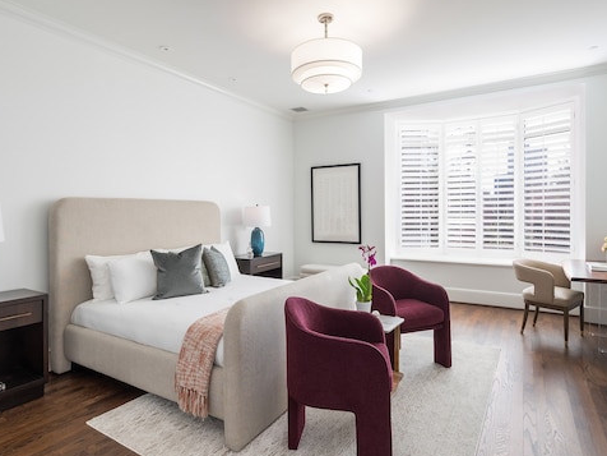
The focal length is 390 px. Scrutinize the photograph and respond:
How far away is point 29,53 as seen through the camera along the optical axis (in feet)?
9.84

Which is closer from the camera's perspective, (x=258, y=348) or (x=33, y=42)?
(x=258, y=348)

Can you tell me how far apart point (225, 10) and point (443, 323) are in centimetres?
300

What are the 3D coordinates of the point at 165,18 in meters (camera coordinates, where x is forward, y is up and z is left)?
(3.10, 1.67, 1.11)

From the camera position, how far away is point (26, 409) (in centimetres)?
251

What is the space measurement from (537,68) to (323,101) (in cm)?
255

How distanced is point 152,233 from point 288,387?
7.71 feet

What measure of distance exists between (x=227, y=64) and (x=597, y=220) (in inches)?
171

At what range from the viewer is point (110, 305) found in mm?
2925

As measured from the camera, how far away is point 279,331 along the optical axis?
2.31 m

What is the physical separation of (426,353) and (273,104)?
12.7 ft

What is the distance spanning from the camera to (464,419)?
242cm

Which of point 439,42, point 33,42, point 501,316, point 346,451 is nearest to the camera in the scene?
point 346,451

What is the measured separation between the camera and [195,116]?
455 centimetres

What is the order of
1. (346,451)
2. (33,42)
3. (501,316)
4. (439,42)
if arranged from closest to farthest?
1. (346,451)
2. (33,42)
3. (439,42)
4. (501,316)

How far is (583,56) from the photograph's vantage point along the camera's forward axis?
4109 millimetres

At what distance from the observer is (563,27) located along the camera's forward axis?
3438mm

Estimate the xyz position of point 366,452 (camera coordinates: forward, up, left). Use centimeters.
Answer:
(187, -108, -30)

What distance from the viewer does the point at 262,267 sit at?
4895 mm

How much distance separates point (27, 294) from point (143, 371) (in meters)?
1.04

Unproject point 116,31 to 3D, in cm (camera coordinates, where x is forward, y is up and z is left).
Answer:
(330, 167, 160)

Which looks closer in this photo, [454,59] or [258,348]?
[258,348]
